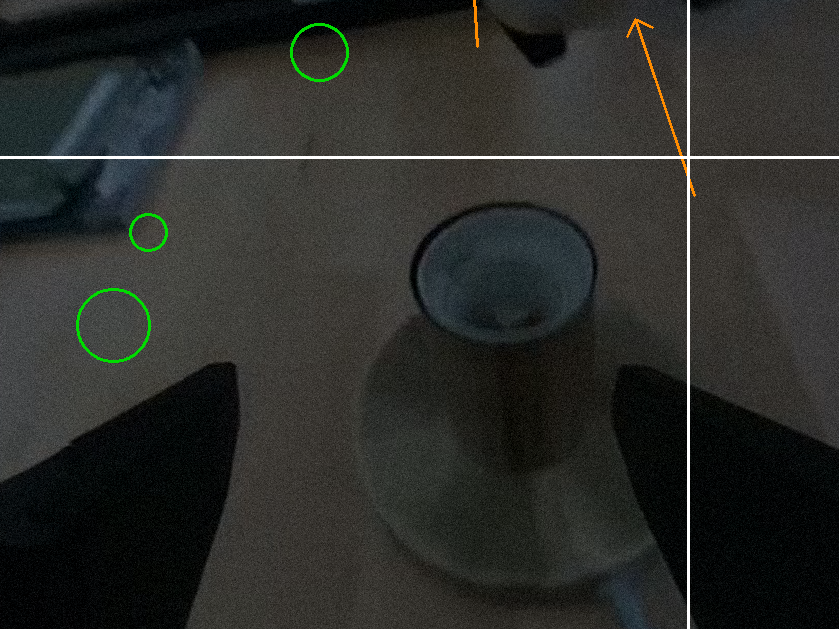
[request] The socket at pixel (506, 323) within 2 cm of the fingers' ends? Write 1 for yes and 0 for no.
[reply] 0
